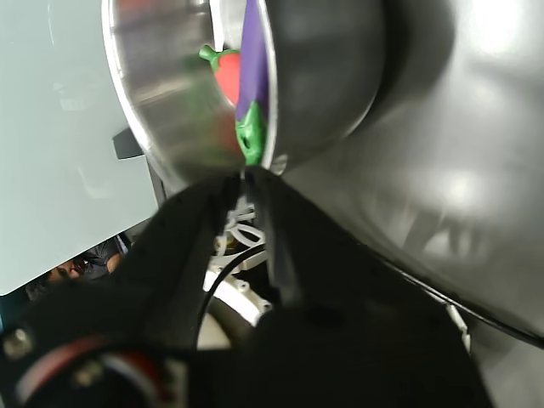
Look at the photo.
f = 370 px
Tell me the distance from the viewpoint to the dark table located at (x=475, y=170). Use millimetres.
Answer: Approximately 177 millimetres.
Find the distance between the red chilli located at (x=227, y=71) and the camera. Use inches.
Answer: Approximately 10.3 inches.
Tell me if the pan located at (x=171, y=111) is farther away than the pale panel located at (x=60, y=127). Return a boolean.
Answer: False
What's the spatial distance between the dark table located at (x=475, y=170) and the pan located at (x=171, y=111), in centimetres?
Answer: Approximately 23.4 centimetres.
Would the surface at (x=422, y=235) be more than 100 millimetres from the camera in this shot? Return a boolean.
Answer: True
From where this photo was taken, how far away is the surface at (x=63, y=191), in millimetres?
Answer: Approximately 499 millimetres.
